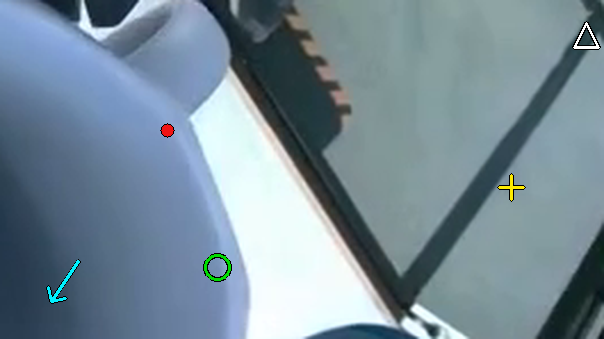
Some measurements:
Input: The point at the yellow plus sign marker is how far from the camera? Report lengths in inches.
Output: approximately 76.3 inches
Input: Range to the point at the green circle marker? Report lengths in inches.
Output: approximately 3.8 inches
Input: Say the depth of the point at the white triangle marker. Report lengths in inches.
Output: approximately 86.4 inches
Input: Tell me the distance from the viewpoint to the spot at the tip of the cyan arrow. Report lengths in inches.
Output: approximately 5.0 inches
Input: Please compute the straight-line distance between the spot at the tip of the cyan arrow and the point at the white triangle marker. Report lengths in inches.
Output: approximately 88.7 inches
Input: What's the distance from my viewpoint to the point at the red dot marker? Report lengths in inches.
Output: approximately 3.6 inches
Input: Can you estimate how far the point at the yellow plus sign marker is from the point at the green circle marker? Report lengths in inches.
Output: approximately 75.1 inches
